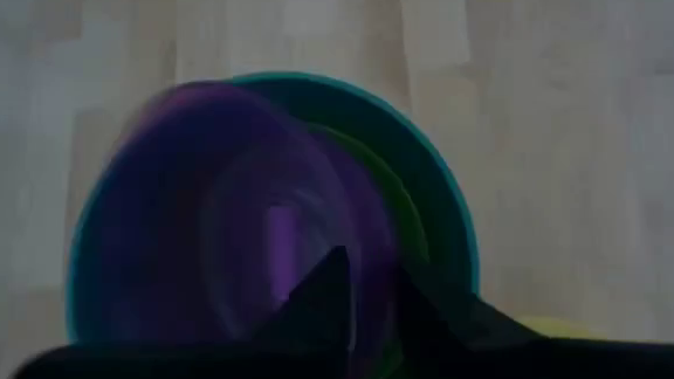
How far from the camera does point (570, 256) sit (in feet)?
0.754

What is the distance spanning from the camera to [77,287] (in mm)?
132

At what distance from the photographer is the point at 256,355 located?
0.035m

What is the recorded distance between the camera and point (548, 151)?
0.243 meters

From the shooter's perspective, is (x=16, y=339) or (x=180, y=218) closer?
(x=180, y=218)

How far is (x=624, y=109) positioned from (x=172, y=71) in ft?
1.030

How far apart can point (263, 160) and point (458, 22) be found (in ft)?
0.658

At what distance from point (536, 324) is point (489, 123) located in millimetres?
127

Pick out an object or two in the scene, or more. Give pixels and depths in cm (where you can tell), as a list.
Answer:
- green bowl (407, 222)
- magenta bowl (222, 219): 14.1 cm

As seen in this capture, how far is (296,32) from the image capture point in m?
0.283

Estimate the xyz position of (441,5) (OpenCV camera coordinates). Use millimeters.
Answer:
(74, -130, 271)

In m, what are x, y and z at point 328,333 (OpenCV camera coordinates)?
(-0.001, 0.023, 0.060)

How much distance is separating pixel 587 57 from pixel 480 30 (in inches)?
2.76

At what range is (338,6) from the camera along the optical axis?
282 mm

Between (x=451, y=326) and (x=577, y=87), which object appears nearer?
(x=451, y=326)

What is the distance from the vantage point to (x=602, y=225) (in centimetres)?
23.1

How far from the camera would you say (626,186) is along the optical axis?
0.762ft

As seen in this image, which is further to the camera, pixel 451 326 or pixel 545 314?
pixel 545 314
